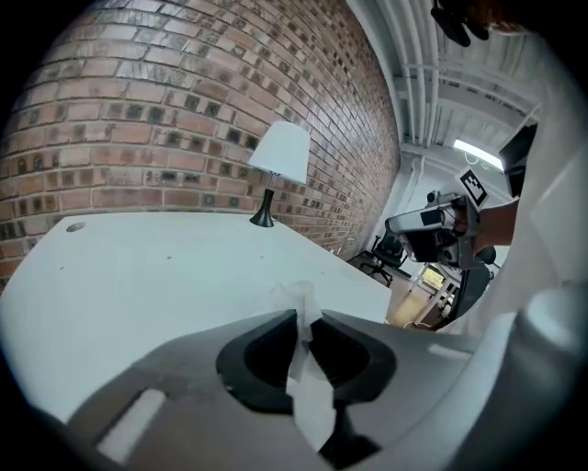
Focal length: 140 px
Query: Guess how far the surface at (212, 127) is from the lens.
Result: 33.4 cm
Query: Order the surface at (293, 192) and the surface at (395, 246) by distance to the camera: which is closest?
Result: the surface at (293, 192)
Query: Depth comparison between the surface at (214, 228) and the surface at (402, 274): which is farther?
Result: the surface at (402, 274)
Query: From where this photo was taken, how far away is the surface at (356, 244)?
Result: 231.8 cm
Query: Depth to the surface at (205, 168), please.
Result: 38.9 cm
